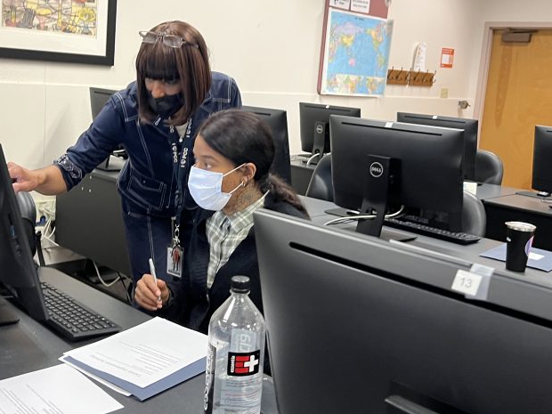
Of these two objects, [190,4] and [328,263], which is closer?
[328,263]

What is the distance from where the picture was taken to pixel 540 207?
327 centimetres

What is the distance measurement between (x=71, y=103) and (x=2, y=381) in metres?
2.42

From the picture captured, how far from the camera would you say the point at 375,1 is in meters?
5.26

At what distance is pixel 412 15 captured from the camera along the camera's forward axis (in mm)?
5722

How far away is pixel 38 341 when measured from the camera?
131 centimetres

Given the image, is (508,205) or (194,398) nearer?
(194,398)

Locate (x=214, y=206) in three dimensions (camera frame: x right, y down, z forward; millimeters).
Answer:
(-167, -3, 1679)

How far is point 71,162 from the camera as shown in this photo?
6.66 feet

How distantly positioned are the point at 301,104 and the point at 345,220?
193 cm

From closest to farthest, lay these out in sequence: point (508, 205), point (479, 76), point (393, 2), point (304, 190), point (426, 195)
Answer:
point (426, 195), point (508, 205), point (304, 190), point (393, 2), point (479, 76)

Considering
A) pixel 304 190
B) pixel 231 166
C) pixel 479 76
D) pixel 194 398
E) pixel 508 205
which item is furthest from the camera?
pixel 479 76

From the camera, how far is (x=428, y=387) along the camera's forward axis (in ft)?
2.05

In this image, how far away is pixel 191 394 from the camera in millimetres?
1165

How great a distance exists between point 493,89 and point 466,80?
12.9 inches

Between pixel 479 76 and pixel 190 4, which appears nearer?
pixel 190 4

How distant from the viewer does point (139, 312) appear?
1.53 metres

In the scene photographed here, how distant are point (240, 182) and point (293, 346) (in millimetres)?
973

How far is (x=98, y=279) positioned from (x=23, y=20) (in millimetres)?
1501

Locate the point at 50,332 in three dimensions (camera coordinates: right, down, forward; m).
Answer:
(-0.50, 0.28, 1.37)

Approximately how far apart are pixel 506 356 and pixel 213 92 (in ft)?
5.33

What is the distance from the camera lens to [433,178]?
2134 millimetres

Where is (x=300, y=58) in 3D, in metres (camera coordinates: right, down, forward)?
(0.18, -1.13, 4.73)
